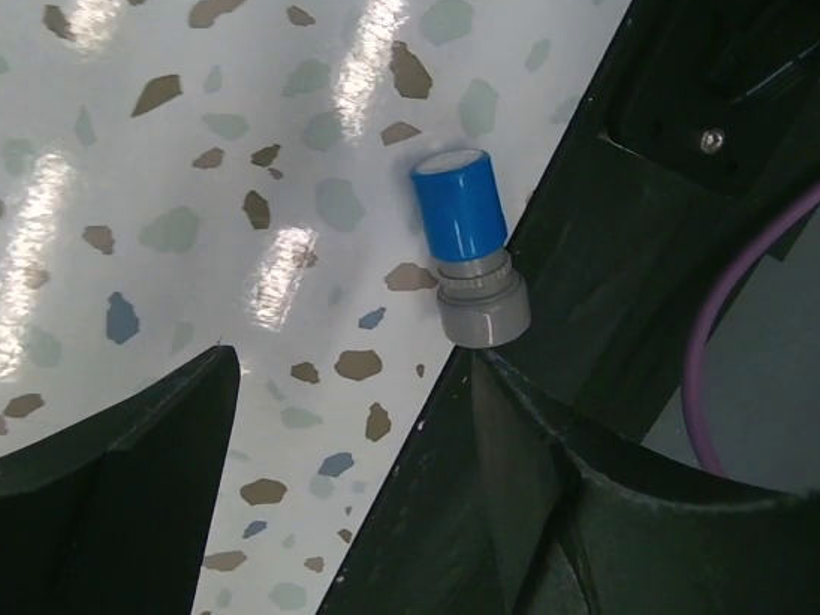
(1) Horizontal alignment with the small blue-and-grey cylindrical sharpener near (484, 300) requires moving which way, left or right?
Solution: Right
(2) How much more must the gripper move forward for its fingers to be level with the small blue-and-grey cylindrical sharpener? Roughly is fine.
Solution: 4 cm
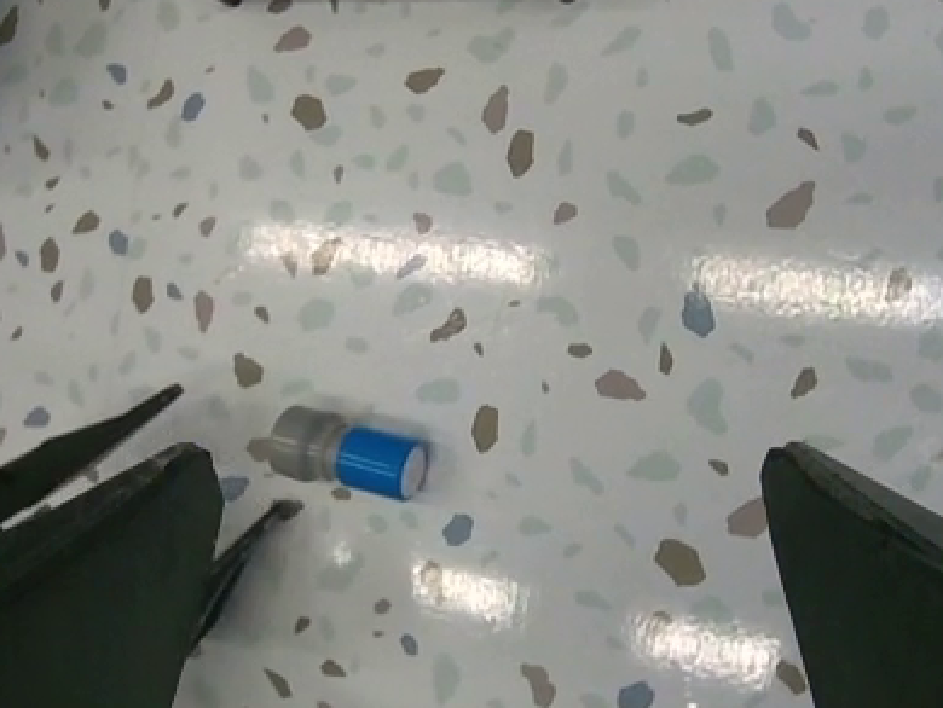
(3) Horizontal alignment with the small blue-and-grey cylindrical sharpener requires moving which way, left or right?
Solution: Left
(4) How much more must the gripper move forward for its fingers to be level with the small blue-and-grey cylindrical sharpener? Roughly is fine.
Solution: 15 cm
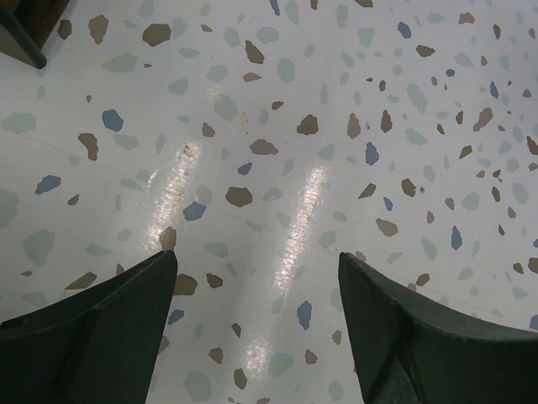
(5) Horizontal alignment with the dark brown wooden desk organiser near (29, 21) requires moving which way, left or right?
Solution: Left
(6) How much more must the gripper move forward for its fingers to be level with the dark brown wooden desk organiser near (29, 21)? Roughly is fine.
Solution: 14 cm
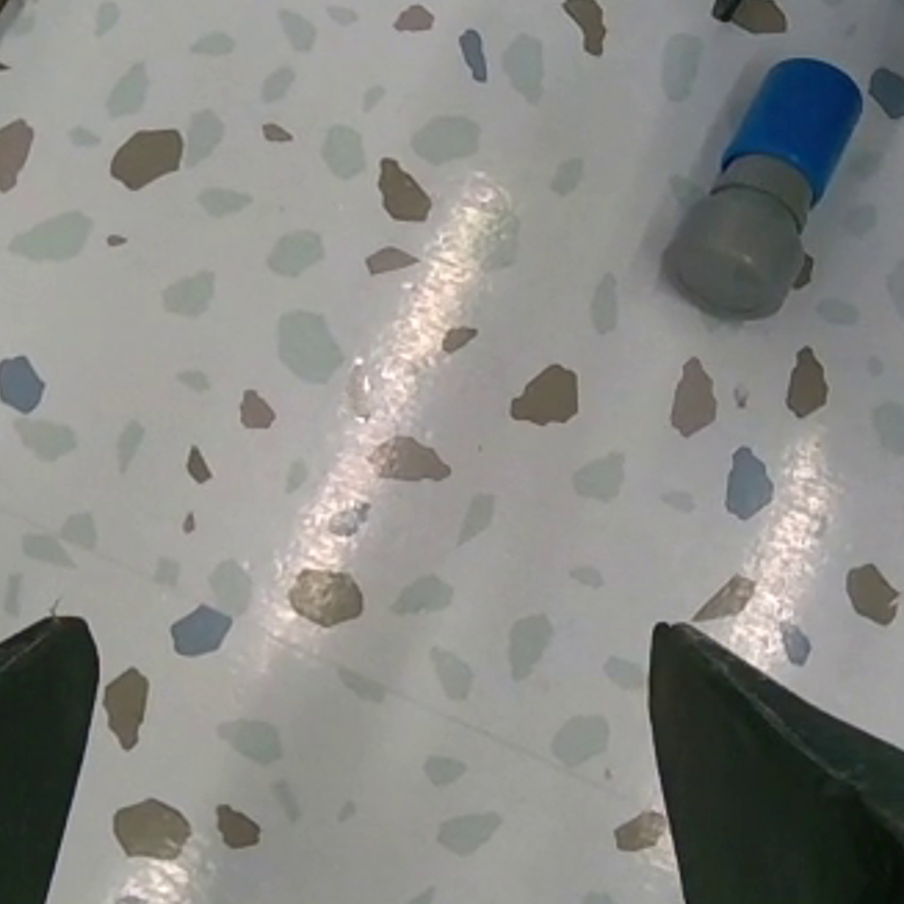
(7) Horizontal alignment with the small blue-and-grey cylindrical sharpener requires moving which way, left or right?
Solution: Right
(8) How much more must the gripper move forward for its fingers to be level with the small blue-and-grey cylindrical sharpener? Roughly is fine.
Solution: 13 cm
